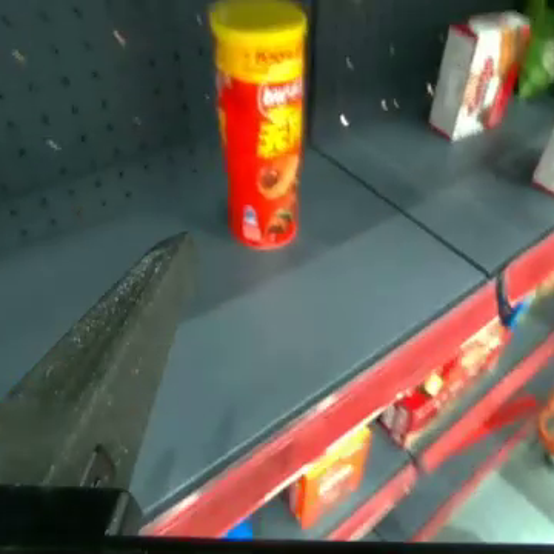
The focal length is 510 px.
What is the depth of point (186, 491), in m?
0.329
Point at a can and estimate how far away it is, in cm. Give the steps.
Position in the image: (260, 125)
Endpoints: (219, 124), (303, 124)
Size in pixels = 303 - 219 = 84 px
Real size ≈ 7.0 cm
Depth = focal length * real size / size in pixels = 510 * 7.0 / 84 = 42.5 cm
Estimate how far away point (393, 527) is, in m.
1.088
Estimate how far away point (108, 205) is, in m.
0.498
